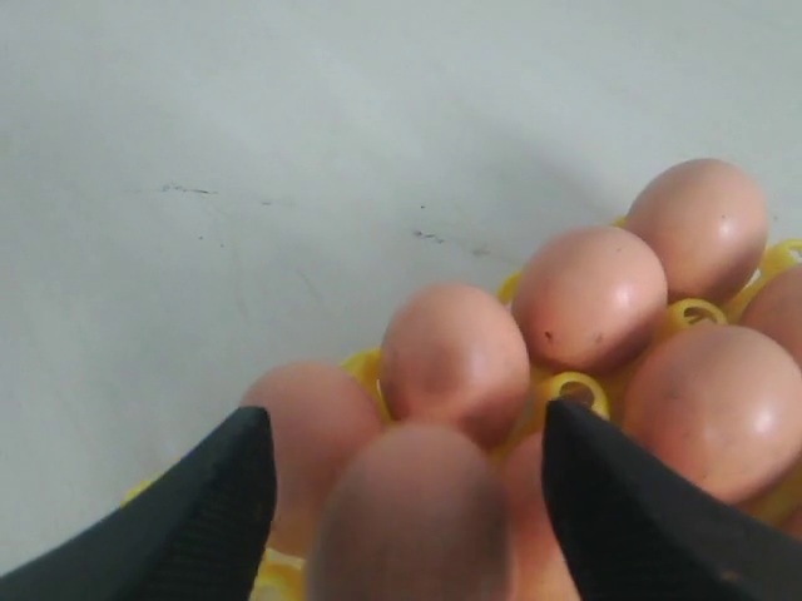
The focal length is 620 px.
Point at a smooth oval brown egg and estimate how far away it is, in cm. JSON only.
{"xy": [455, 359], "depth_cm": 15.4}
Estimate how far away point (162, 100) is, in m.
0.35
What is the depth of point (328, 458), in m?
0.13
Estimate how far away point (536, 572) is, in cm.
12.8
